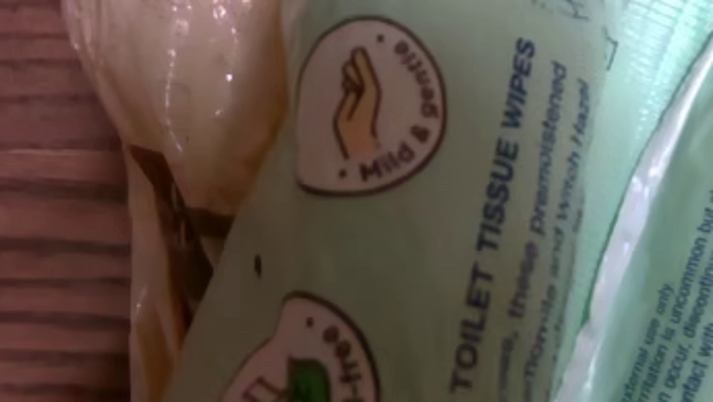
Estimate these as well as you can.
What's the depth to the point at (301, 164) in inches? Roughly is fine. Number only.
3
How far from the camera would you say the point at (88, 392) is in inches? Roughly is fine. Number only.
5
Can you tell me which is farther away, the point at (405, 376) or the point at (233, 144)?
point at (233, 144)
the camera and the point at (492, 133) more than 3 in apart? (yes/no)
No.
